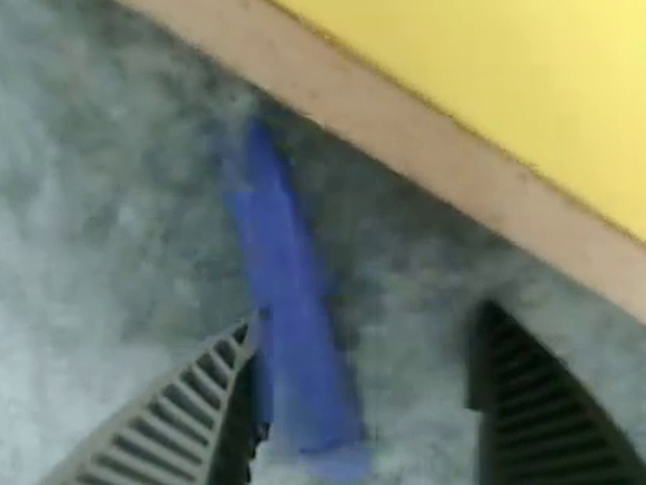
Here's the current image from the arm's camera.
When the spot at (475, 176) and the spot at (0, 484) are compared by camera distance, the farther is the spot at (0, 484).
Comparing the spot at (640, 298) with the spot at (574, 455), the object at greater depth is the spot at (640, 298).
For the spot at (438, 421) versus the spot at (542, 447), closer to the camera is the spot at (542, 447).
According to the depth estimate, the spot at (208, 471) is 9.1 cm from the camera.
